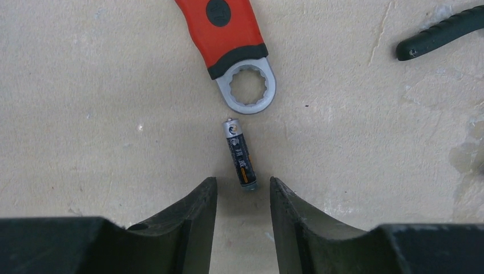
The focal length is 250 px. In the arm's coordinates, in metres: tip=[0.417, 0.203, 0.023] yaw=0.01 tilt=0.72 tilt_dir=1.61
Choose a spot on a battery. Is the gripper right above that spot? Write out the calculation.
Battery: at (240, 153)
Spot straight below the gripper: (243, 184)
Gap right in the image ≈ -0.002 m
Gap up in the image ≈ 0.019 m
Image right, in the arm's axes = (cos(yaw), sin(yaw)) = (cos(0.01), sin(0.01)) = (1.000, 0.010)
Image up, in the arm's axes = (-sin(yaw), cos(yaw)) = (-0.010, 1.000)
Move = gap right × image right + gap up × image up = -0.002 × (1.000, 0.010) + 0.019 × (-0.010, 1.000) = (-0.002, 0.019) m
Target = tip + move = (0.417, 0.203) + (-0.002, 0.019) = (0.415, 0.222) m
Length of the move = √((-0.002)² + 0.019²) = 0.019 m
Lined up (within 0.02 m)? 0.019 < 0.02, so yes
